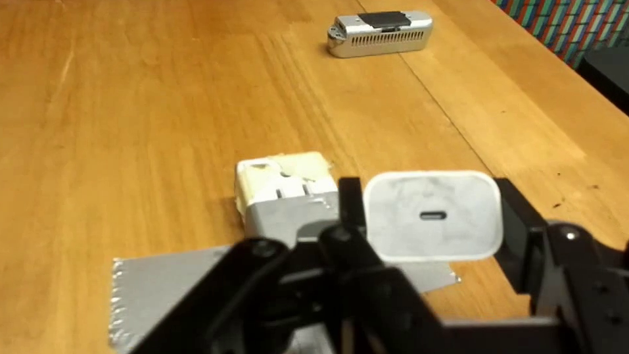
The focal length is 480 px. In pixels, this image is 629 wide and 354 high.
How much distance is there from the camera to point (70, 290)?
0.681ft

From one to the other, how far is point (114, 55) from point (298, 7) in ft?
0.534

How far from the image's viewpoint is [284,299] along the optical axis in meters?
0.115

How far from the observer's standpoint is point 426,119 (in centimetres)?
32.0

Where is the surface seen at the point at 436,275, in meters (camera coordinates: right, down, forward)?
(0.058, 0.047, 0.226)

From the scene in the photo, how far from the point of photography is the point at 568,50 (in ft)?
3.603

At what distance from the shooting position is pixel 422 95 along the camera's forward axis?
341mm

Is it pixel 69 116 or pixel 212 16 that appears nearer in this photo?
pixel 69 116

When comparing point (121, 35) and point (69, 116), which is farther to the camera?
point (121, 35)

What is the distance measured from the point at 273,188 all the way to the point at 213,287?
0.121 meters

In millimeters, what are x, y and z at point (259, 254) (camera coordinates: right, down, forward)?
(-13, 18, 113)

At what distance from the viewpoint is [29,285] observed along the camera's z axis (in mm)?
208

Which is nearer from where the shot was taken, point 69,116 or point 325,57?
point 69,116

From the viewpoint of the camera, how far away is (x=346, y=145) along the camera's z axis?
0.293 metres

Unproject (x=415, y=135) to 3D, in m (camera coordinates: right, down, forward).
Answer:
(0.065, -0.027, 0.307)

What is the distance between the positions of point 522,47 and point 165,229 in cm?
33.7

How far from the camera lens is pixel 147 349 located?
3.34 inches

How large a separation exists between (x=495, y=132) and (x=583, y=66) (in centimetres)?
15.3

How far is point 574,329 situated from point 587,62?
0.378m

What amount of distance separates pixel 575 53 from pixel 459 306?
3.636 ft

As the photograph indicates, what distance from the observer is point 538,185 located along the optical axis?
279mm

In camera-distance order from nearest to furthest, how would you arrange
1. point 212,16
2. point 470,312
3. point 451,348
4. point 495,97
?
point 451,348 → point 470,312 → point 495,97 → point 212,16

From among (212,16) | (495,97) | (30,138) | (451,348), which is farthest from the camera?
(212,16)
